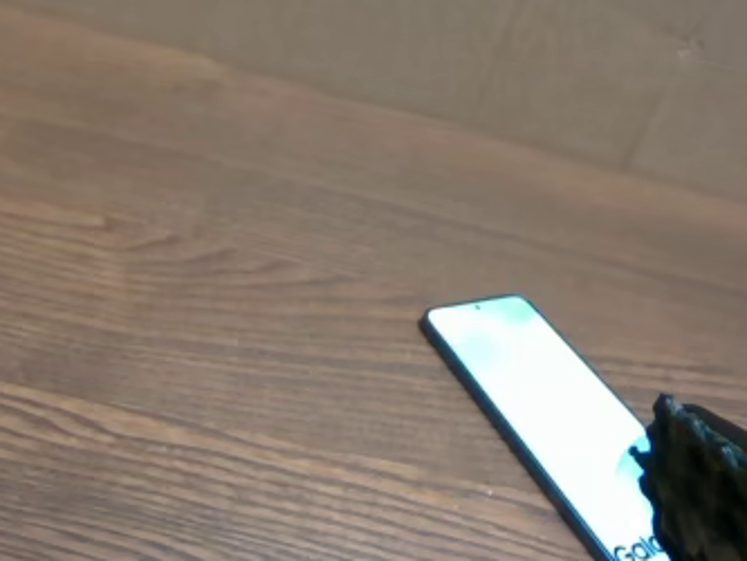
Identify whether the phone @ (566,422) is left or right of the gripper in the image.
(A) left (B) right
(B) right
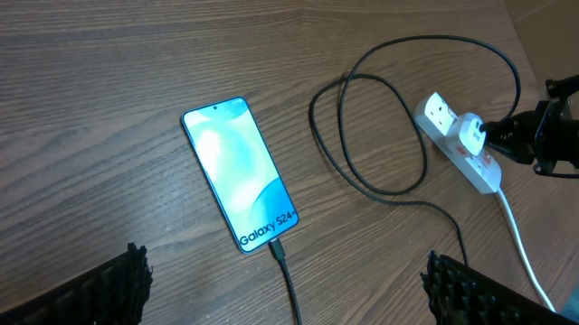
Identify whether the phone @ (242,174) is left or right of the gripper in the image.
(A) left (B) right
(A) left
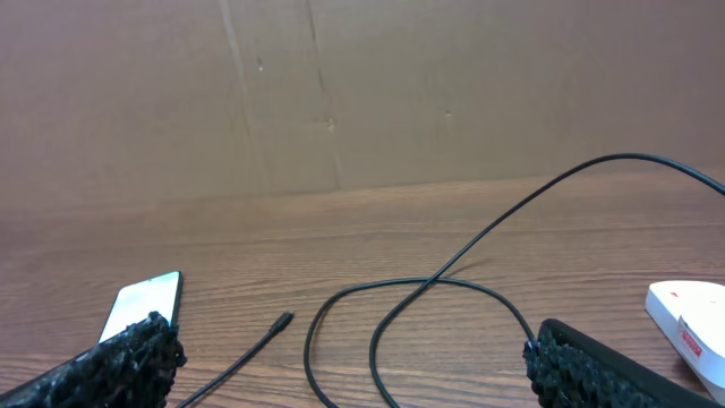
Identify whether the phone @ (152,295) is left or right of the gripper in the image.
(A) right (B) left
(B) left
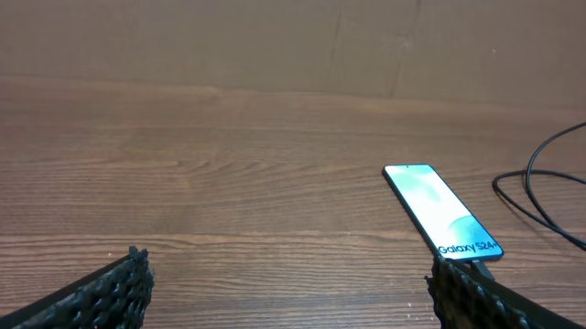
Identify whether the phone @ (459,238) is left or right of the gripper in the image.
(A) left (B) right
(B) right
